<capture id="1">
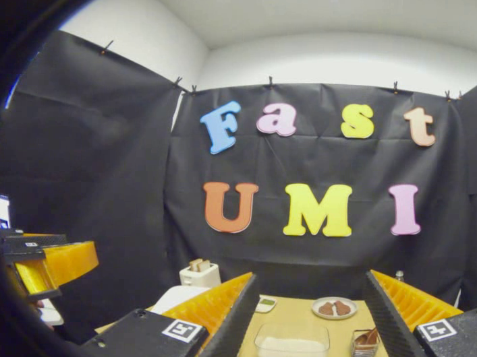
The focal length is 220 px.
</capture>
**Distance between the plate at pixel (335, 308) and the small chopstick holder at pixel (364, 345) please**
0.403 meters

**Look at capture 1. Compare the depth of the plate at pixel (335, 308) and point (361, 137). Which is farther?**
point (361, 137)

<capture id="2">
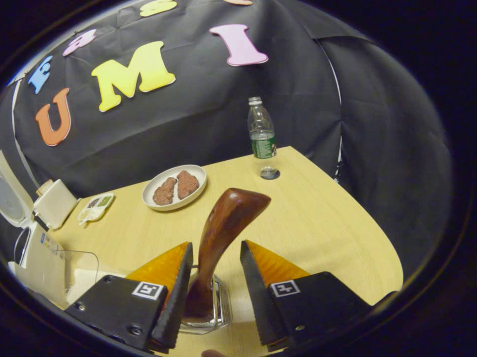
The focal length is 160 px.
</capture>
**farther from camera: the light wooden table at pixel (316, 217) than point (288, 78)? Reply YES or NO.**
NO

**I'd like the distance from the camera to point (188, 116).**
0.541 meters

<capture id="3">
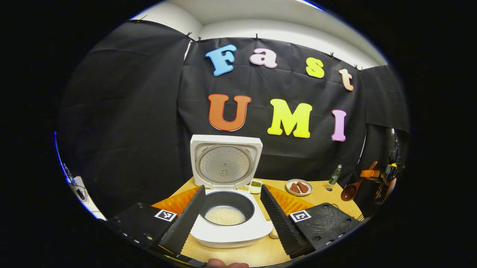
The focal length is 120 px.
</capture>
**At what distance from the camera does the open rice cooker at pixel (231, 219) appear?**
0.339 meters

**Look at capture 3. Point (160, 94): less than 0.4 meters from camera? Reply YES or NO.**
NO

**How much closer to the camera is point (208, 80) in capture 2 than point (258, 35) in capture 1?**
1.542 meters

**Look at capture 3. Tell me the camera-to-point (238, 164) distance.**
0.395 meters

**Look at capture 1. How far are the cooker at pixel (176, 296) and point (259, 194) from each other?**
0.748 meters

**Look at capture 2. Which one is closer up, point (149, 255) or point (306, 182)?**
point (149, 255)

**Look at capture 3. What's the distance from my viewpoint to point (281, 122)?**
0.792 meters

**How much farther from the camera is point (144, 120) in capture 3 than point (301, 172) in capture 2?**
0.166 meters

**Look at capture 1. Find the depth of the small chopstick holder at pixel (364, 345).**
0.335 meters

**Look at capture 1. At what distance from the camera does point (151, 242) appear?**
1.115 meters

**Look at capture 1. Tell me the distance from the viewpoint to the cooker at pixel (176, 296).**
0.579 meters

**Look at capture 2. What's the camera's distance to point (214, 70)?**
0.477 meters

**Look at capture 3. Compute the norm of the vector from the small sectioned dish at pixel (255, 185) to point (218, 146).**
0.469 meters

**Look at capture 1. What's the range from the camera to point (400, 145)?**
1.007 meters

